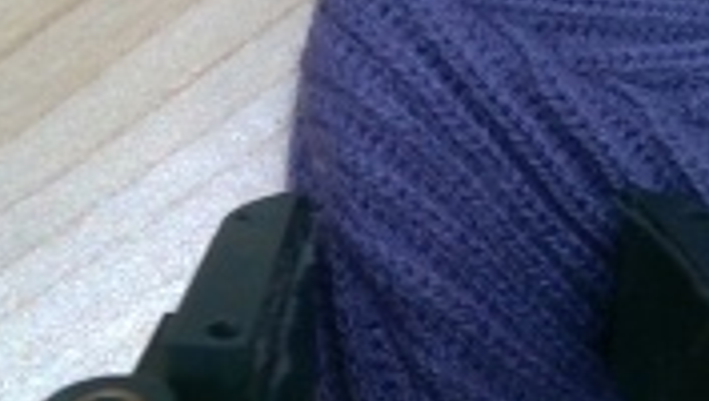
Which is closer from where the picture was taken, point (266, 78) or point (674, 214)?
point (674, 214)

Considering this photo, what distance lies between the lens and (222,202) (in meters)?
0.129

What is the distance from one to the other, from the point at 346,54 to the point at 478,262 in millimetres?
29

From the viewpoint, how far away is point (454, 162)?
0.097 meters

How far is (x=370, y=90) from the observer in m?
0.101

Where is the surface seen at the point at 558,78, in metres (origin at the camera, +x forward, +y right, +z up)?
(0.097, 0.023, 0.014)

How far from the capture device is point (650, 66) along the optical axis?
100 mm

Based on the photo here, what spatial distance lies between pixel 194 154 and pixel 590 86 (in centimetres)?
6.0

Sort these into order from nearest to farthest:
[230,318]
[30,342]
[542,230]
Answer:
[230,318]
[542,230]
[30,342]

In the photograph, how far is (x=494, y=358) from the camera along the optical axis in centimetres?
9.4

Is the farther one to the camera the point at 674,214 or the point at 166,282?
the point at 166,282

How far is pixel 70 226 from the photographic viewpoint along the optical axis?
0.129 meters

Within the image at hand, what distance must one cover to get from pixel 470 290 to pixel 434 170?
14mm

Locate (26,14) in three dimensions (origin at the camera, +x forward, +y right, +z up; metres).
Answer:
(0.134, -0.050, 0.028)

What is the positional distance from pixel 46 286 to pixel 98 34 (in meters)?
0.039

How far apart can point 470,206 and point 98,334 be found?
0.061m

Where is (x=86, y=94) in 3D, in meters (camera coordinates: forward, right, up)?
(0.132, -0.040, 0.016)

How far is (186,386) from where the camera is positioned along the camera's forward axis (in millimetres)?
72

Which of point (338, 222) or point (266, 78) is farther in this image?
point (266, 78)

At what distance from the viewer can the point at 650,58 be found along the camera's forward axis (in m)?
0.101

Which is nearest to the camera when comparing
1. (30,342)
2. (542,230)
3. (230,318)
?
(230,318)

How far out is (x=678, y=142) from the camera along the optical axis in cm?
9.8

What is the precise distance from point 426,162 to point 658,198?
25 millimetres
